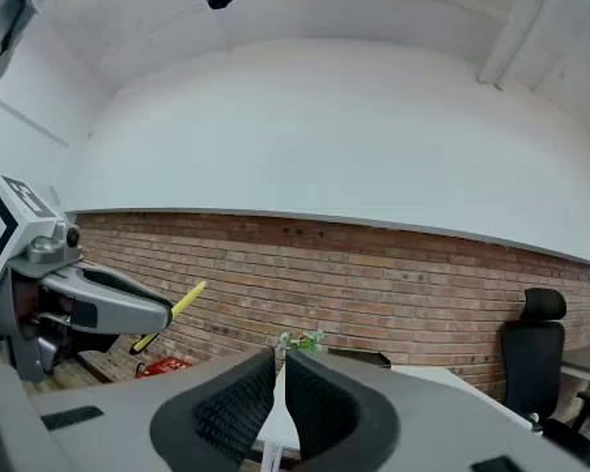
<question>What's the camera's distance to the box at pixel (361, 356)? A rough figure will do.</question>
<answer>32 inches.</answer>
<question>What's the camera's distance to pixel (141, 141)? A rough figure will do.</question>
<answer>46 inches.</answer>
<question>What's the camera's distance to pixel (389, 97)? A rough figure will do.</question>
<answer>40 inches.</answer>
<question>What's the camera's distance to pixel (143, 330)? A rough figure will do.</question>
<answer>4 inches.</answer>
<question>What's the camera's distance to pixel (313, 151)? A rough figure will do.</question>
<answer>40 inches.</answer>
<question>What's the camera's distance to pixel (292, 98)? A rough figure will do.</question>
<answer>41 inches.</answer>
